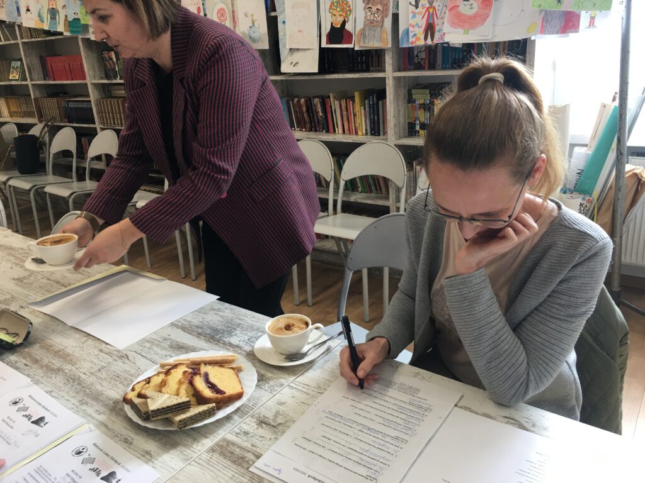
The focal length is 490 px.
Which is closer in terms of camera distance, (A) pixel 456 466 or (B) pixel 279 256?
(A) pixel 456 466

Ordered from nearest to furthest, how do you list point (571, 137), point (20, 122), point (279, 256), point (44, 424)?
point (44, 424) → point (279, 256) → point (571, 137) → point (20, 122)

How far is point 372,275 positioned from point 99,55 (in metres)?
2.82

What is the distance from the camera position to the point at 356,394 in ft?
2.69

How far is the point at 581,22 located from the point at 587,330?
160 centimetres

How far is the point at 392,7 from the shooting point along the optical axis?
2328mm

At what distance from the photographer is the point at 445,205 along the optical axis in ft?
2.68

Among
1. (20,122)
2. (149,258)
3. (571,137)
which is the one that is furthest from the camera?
(20,122)

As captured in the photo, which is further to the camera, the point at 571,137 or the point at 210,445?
the point at 571,137

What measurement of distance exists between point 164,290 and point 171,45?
600mm

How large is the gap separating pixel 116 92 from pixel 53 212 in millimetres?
1515

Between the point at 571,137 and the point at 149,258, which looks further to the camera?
the point at 149,258

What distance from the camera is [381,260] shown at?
4.73ft

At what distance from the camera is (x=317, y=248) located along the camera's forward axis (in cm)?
325

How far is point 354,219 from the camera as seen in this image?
266cm

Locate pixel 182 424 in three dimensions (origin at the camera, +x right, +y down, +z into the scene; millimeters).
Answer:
(-213, 280, 750)

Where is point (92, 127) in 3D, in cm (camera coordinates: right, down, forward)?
(-206, -102, 441)

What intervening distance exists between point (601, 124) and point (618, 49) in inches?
19.4

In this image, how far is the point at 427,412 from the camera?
30.2 inches

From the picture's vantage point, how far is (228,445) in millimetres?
730

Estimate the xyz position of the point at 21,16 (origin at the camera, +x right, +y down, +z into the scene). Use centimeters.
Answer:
(-233, -175, 381)

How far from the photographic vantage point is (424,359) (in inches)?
42.6

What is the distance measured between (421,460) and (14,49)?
5548 mm
